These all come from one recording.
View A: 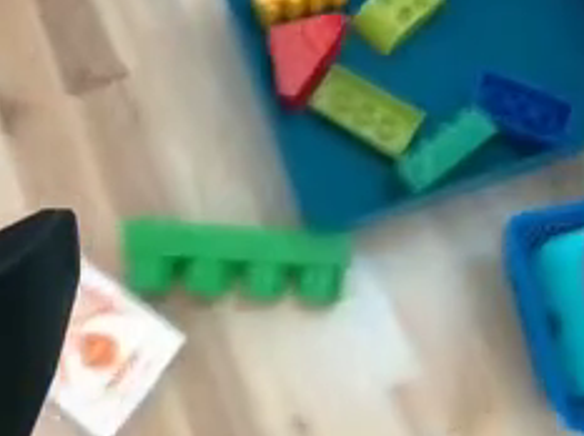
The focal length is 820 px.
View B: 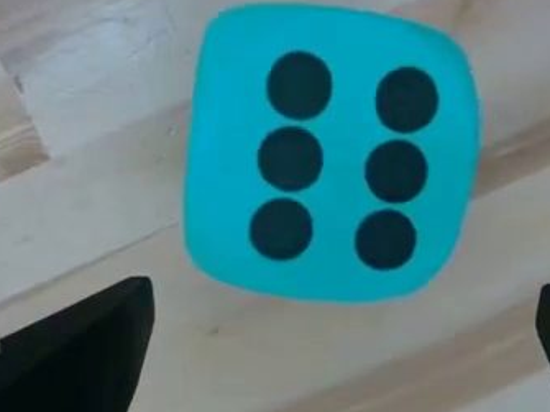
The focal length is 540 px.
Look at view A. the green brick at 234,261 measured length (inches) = 5
